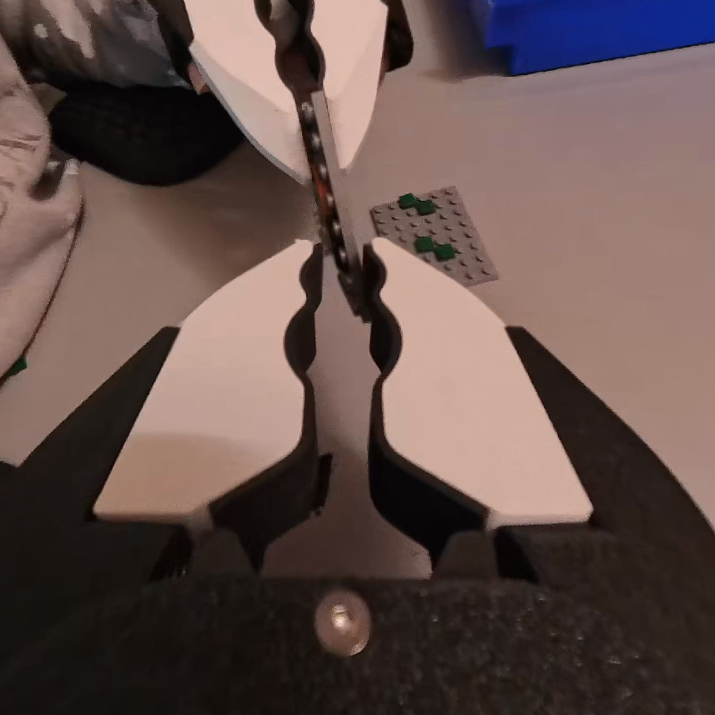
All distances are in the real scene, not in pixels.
Kindly provide the distance between the point at x=95, y=236 and the point at x=323, y=560. Reply in plain English.
The point at x=323, y=560 lies at a distance from the point at x=95, y=236 of about 22.9 cm.
Kindly provide the distance between the point at x=261, y=371 and the point at x=111, y=30. Reply in plain English.
The point at x=111, y=30 lies at a distance from the point at x=261, y=371 of about 32.3 cm.
Kindly provide the distance between the point at x=544, y=103 and the point at x=500, y=280. Reply in plain English.
The point at x=500, y=280 lies at a distance from the point at x=544, y=103 of about 13.8 cm.
Looking at this photo, what's the depth of the point at x=500, y=280? Reply in plain English.
The distance between the lens and the point at x=500, y=280 is 23.5 cm.
What's the camera depth reading for the point at x=95, y=236? Reply in plain English.
The photo places the point at x=95, y=236 at a depth of 28.8 cm.
So how far away from us is the point at x=327, y=258 in this picture? Reply in plain English.
Looking through the camera, the point at x=327, y=258 is about 25.5 cm away.
